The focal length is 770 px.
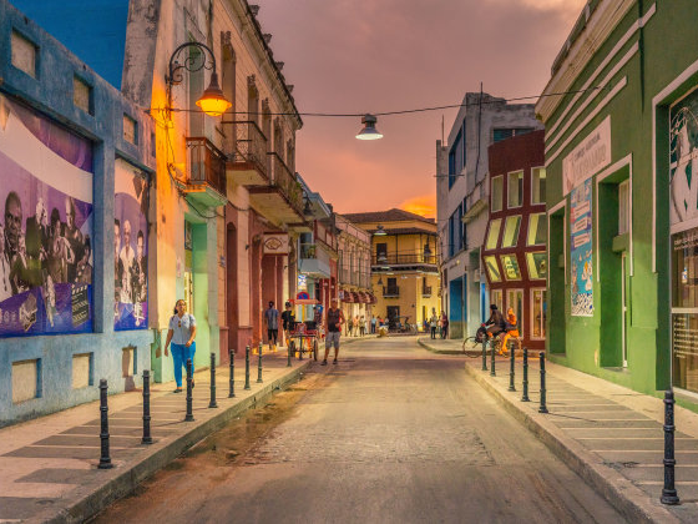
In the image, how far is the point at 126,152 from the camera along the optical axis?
13.6m

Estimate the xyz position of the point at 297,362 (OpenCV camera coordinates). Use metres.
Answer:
(-1.47, 2.85, 21.81)

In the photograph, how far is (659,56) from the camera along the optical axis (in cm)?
1170

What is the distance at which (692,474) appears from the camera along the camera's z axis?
6.58 meters

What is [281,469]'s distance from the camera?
7.52 m

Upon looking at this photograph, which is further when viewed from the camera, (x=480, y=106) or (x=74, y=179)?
(x=480, y=106)

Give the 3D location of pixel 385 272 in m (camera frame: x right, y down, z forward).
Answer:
(3.77, 1.09, 78.87)

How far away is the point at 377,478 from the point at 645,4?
30.6 feet

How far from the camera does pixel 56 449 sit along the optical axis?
7.88 metres

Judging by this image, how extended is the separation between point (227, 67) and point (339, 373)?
9417mm

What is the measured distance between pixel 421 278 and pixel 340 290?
20.3m

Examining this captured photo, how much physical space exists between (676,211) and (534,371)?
7.38m

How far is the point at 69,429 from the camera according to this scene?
363 inches

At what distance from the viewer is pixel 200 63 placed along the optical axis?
18.4 meters

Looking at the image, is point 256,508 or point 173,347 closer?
point 256,508

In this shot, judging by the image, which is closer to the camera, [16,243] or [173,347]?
[16,243]

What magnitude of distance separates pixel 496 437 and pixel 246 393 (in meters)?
5.06

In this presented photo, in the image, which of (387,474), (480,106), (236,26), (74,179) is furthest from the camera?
(480,106)

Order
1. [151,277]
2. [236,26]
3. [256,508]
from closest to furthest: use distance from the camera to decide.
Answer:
[256,508], [151,277], [236,26]

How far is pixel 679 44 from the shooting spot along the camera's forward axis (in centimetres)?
1082

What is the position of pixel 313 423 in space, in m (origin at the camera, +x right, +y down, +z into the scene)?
(-0.49, 2.24, 10.64)

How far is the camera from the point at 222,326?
21.2 meters

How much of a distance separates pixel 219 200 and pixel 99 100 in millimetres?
6149
